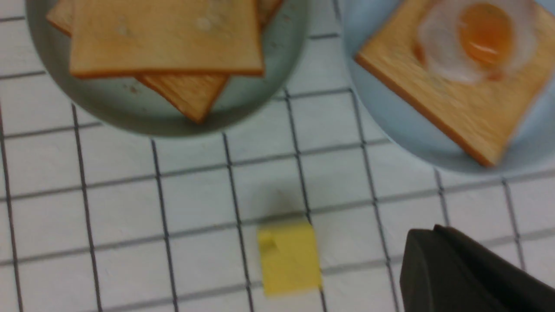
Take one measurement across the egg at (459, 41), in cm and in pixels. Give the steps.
True size ≈ 7.4 cm
Edges: (417, 41), (536, 41)
Size in pixels = 536 − 417 = 119 px
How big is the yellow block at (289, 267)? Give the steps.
True size ≈ 3.8 cm
Edges: (284, 225), (293, 291)
Size in pixels = √((293 − 284)² + (291 − 225)²) = 67 px
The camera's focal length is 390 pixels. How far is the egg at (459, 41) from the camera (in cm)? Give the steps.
Depth = focal length × true size ÷ size in pixels = 390 × 7.4 ÷ 119 = 24.3 cm
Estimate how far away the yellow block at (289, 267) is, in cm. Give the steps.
Depth = focal length × true size ÷ size in pixels = 390 × 3.8 ÷ 67 = 22.1 cm
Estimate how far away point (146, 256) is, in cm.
25.3
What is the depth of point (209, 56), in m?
0.239
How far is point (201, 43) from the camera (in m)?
0.240
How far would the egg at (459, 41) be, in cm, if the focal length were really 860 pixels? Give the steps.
Depth = focal length × true size ÷ size in pixels = 860 × 7.4 ÷ 119 = 53.5 cm
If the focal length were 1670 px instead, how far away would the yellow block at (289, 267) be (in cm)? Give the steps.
Depth = focal length × true size ÷ size in pixels = 1670 × 3.8 ÷ 67 = 94.7 cm
